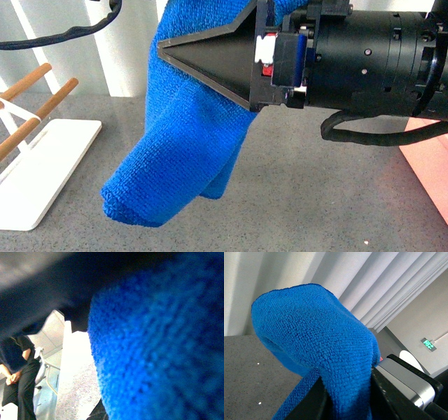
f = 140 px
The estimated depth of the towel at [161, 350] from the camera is 2.3 inches.
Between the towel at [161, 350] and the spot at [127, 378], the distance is 0.8 inches.
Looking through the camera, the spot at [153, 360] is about 2.3 inches away.
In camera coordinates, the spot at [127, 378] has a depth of 2.6 inches.
